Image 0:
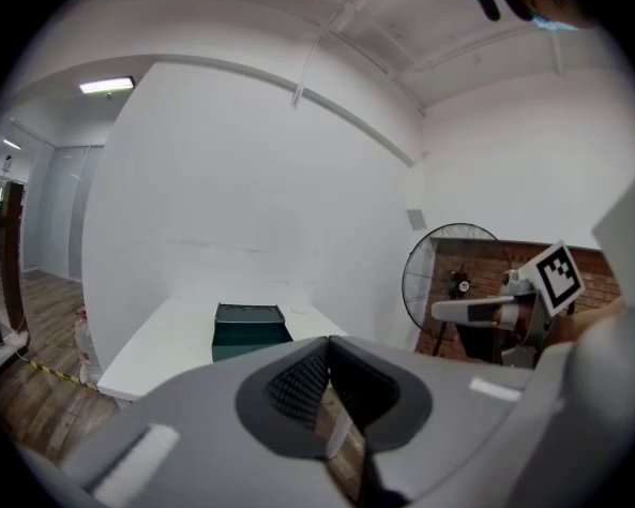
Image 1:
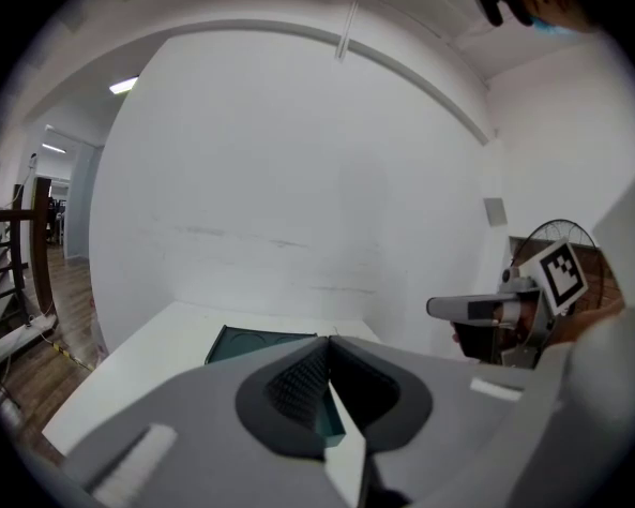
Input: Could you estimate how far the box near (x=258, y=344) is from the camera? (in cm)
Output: 32.5 cm or so.
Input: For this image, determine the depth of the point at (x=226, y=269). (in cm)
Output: Looks like 52.7 cm.
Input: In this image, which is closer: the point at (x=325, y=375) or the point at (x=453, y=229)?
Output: The point at (x=325, y=375), by the look of it.
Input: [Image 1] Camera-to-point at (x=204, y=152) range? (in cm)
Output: Somewhere near 45.2 cm.
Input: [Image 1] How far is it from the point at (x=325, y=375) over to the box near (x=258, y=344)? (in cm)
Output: About 29.9 cm.
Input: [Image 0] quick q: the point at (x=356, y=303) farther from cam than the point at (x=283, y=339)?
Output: yes
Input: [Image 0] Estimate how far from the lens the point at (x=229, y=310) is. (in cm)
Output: Around 53.6 cm.
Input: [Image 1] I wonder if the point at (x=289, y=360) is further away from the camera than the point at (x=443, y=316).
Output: no
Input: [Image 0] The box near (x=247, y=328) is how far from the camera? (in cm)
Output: I'd estimate 48.5 cm.
